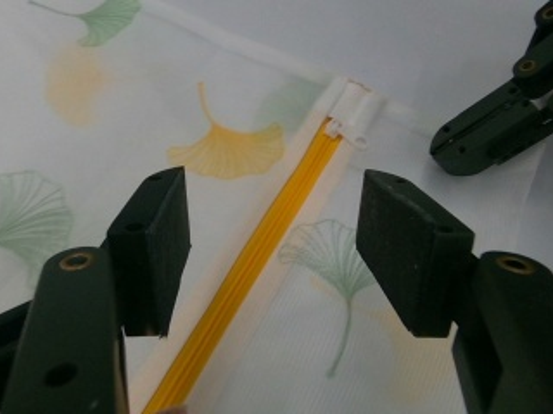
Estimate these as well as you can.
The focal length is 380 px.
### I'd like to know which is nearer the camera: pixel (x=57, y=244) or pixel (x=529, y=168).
Pixel (x=57, y=244).

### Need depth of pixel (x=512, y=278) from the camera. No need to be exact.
7 cm.

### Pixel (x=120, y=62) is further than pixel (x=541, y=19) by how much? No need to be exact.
3 cm.

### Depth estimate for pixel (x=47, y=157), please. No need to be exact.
16 cm.

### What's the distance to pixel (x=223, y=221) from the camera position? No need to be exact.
16 cm.

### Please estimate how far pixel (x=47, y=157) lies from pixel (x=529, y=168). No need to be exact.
23 cm.

